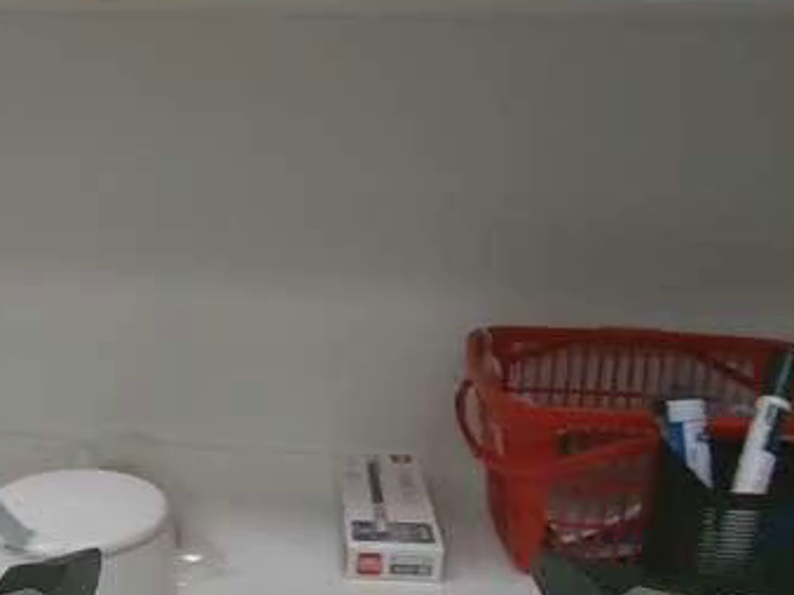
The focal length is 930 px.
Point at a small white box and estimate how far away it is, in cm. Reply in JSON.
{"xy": [394, 539], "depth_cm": 55.7}
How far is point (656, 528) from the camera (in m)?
0.487
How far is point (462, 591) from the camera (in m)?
0.545
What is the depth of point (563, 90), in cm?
63.4
